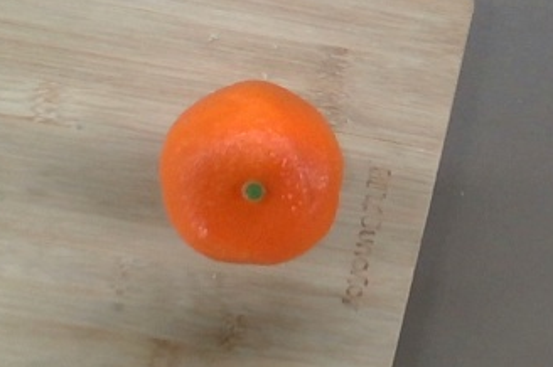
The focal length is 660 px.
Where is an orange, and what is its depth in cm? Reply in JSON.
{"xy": [250, 165], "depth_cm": 23.6}
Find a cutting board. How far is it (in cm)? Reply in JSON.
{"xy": [78, 31], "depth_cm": 28.5}
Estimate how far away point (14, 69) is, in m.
0.286
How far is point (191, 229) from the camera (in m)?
0.249
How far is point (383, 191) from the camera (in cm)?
30.2
